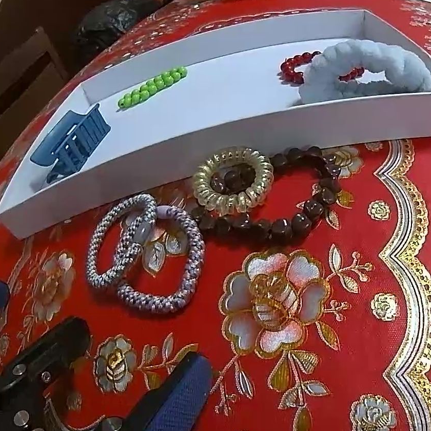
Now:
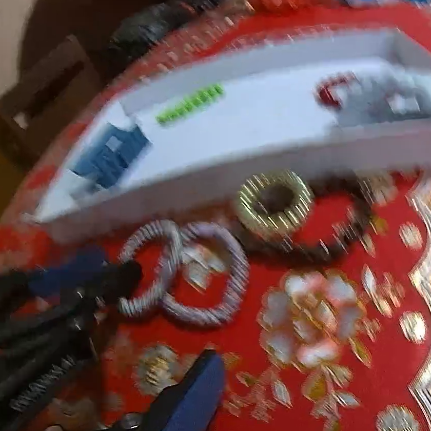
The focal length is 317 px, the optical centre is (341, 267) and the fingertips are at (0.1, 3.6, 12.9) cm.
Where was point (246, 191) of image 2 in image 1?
[204, 170]
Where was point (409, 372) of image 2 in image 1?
[382, 356]
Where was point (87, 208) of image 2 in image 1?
[46, 197]
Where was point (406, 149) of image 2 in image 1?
[372, 121]
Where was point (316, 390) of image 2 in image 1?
[281, 379]
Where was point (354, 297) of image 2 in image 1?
[318, 276]
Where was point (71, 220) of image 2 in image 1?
[30, 212]
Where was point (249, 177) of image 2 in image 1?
[208, 156]
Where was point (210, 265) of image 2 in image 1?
[167, 249]
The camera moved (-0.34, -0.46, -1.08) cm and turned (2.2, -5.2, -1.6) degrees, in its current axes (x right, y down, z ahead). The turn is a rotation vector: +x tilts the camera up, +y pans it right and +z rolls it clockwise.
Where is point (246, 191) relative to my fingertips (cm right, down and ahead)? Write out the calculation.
In image 1: (204, 170)
Lens distortion: too large to triangulate
Estimated depth ~ 16.4 cm
Right of the camera ~ -5.2 cm
Down from the camera ~ -4.1 cm
From the fingertips = (right, down, depth) - fingertips = (-5.2, -4.1, 16.4) - (0.1, 3.6, 12.9) = (-5.3, -7.7, 3.5) cm
Would the fingertips close on that exact spot? no
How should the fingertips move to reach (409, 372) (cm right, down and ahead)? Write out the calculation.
In image 1: (382, 356)
Lens distortion: small
Without the rotation = (382, 356) rotated by (-2.2, 5.2, 1.6) degrees = (410, 372)
Disparity in x = 410 - 409 = 1 px, too small to triangulate
Estimated depth ~ 12.4 cm
Right of the camera ~ 2.8 cm
Down from the camera ~ 4.3 cm
From the fingertips = (right, down, depth) - fingertips = (2.8, 4.3, 12.4) - (0.1, 3.6, 12.9) = (2.7, 0.7, -0.5) cm
Would the fingertips close on that exact spot? maybe
